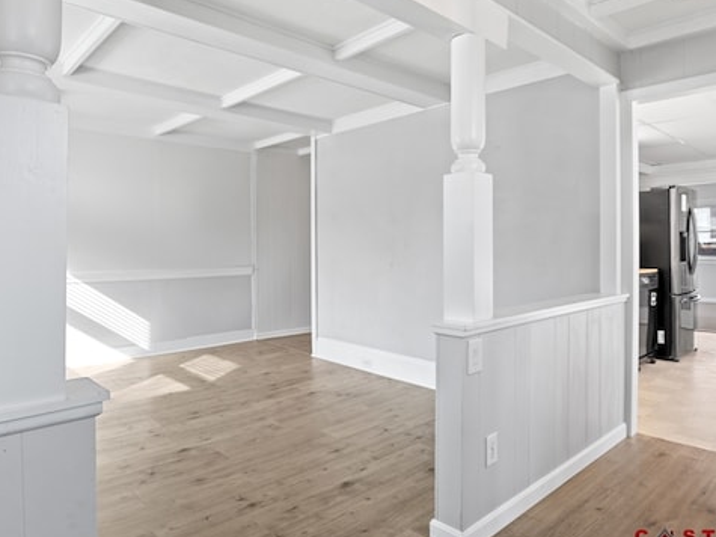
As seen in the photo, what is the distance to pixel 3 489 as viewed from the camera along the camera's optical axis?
103 cm

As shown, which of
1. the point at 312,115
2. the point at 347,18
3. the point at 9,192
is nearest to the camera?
the point at 9,192

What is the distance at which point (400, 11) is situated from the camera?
2026 millimetres

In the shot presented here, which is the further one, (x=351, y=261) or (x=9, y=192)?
(x=351, y=261)

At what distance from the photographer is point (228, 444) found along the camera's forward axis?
126 inches

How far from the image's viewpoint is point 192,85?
4.06m

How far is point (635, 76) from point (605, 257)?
117 cm

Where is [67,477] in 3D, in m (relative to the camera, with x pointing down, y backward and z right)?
(0.45, -1.10, -0.64)

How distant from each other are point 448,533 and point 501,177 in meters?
2.61

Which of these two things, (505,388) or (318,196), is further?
(318,196)

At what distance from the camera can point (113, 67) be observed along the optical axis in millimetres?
3595

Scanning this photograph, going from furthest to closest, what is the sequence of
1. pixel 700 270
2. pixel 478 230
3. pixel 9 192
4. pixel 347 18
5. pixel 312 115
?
pixel 700 270, pixel 312 115, pixel 347 18, pixel 478 230, pixel 9 192

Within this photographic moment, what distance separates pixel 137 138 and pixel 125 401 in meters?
3.00

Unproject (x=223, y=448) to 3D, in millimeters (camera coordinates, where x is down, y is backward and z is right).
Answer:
(1108, -3143, -829)

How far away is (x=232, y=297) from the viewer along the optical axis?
642cm

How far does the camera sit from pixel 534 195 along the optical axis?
3.69 metres

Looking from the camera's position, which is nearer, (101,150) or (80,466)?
(80,466)

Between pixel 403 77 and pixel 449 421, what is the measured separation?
2628 millimetres

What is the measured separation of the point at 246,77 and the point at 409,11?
7.29 ft

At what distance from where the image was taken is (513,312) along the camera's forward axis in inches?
95.6

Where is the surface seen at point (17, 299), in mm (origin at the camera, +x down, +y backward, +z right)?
(64, -1042, -711)

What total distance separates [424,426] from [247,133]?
3955 mm

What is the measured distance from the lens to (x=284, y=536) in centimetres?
222
